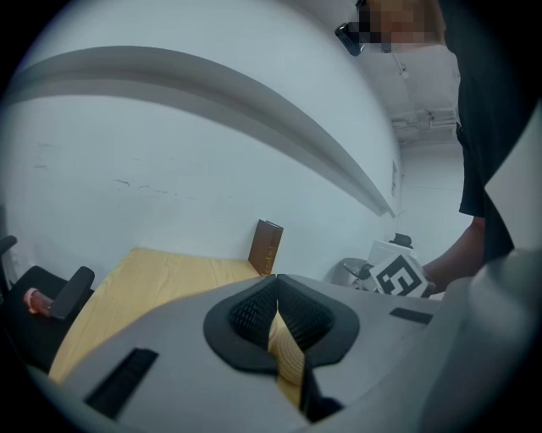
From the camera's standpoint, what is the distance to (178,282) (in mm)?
302

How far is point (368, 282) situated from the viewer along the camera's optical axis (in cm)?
15.8

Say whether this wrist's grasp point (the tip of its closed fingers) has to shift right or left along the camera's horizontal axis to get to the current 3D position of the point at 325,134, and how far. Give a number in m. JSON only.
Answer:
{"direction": "right", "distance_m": 0.282}

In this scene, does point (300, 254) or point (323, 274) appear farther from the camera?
point (323, 274)

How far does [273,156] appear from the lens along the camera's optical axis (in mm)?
632

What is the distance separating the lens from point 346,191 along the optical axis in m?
1.092

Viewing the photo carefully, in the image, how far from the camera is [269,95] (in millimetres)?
426

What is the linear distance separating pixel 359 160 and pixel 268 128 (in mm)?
724

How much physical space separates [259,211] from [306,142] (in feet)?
1.757

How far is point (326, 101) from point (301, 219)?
2.435 ft

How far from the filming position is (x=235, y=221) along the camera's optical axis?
0.577 metres

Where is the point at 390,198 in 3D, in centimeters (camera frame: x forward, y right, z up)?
(155.2, 181.0, 25.9)

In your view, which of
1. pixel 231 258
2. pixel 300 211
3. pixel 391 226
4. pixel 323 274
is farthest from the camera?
pixel 391 226

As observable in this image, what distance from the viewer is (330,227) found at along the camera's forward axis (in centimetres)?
100.9

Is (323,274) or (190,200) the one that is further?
(323,274)

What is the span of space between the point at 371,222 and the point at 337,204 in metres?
1.095

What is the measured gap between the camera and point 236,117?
1.621 ft

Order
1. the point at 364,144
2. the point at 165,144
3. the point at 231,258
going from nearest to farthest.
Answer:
the point at 165,144, the point at 231,258, the point at 364,144

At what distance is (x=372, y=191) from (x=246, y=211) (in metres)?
1.475

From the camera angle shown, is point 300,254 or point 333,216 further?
point 333,216

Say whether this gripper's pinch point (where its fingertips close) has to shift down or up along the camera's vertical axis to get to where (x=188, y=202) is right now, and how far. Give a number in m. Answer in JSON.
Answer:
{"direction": "up", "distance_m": 0.104}

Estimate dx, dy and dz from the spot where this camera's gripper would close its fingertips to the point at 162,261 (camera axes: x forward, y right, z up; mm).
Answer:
(247, -404, -114)

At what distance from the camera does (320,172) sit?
85.1 cm

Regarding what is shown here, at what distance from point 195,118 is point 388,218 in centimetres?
325.5

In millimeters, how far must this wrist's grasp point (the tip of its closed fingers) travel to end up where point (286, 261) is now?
734

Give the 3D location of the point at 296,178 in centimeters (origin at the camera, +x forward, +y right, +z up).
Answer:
(73.6, 14.0, 21.6)

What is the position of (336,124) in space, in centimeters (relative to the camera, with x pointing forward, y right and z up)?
(62.8, 38.1, 54.4)
